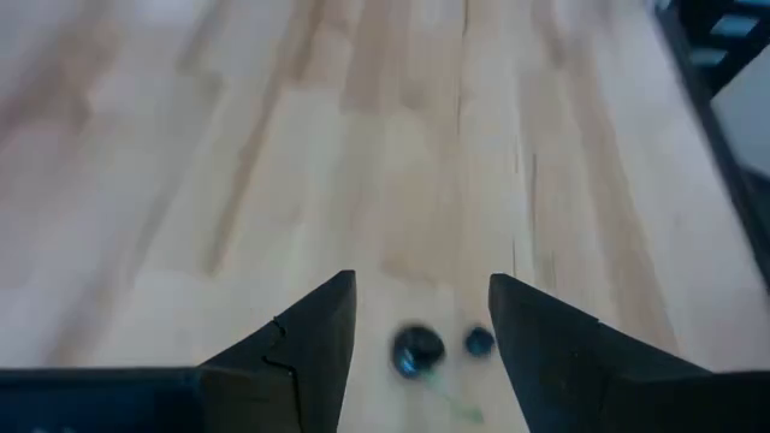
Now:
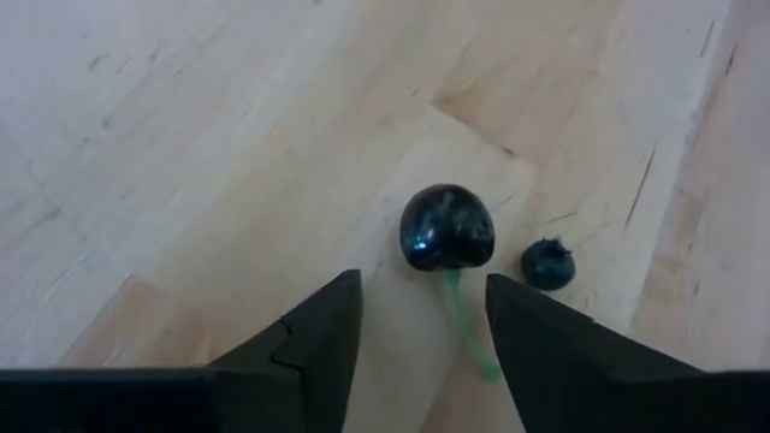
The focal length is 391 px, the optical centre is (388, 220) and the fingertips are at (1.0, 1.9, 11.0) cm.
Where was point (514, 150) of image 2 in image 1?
[434, 279]
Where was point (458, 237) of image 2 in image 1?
[424, 352]
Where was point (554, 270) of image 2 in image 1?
[481, 343]
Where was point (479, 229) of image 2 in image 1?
[433, 343]
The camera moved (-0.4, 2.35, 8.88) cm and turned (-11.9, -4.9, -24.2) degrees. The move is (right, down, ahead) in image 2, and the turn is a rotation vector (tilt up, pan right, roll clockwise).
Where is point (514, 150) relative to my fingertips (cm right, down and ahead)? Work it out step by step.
Match in image 1: (434, 279)
Lens distortion: small
Corrected for the turn = (434, 279) rotated by (11.9, 4.9, 24.2) degrees = (455, 220)
Disparity in y = 220 - 150 = 70 px
Pixels from centre = 220 - 220 = 0 px
Depth = (focal length * move down - pixels from centre * move ahead) / disparity = (391 * 2.35 - 0 * 8.88) / 70 = (918.85 - 0) / 70 = 918.85 / 70 = 13.1 cm
Right of the camera = (x - centre x) * depth / focal length = (514 - 388) * 13.1 / 391 = 4.2 cm
Down from the camera = (y - centre y) * depth / focal length = (150 - 220) * 13.1 / 391 = -2.3 cm
Offset = (right, down, depth) - fingertips = (4.2, -2.3, 13.1) - (1.0, 1.9, 11.0) = (3.2, -4.2, 2.1) cm
Between the fingers? no
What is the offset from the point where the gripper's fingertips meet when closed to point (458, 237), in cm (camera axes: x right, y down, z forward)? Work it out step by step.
Match in image 1: (424, 352)
Lens distortion: small
Corrected for the turn = (424, 352) rotated by (11.9, 4.9, 24.2) degrees = (416, 279)
Disparity in x = 416 - 458 = -42 px
Pixels from centre = 416 - 388 = 28 px
Depth = (focal length * move right - pixels from centre * move ahead) / disparity = (391 * (-0.4) - 28 * 8.88) / (-42) = (-156.4 - 248.64) / (-42) = -405.04 / (-42) = 9.6 cm
Right of the camera = (x - centre x) * depth / focal length = (458 - 388) * 9.6 / 391 = 1.7 cm
Down from the camera = (y - centre y) * depth / focal length = (237 - 220) * 9.6 / 391 = 0.4 cm
Offset = (right, down, depth) - fingertips = (1.7, 0.4, 9.6) - (1.0, 1.9, 11.0) = (0.7, -1.5, -1.4) cm
Between the fingers? no
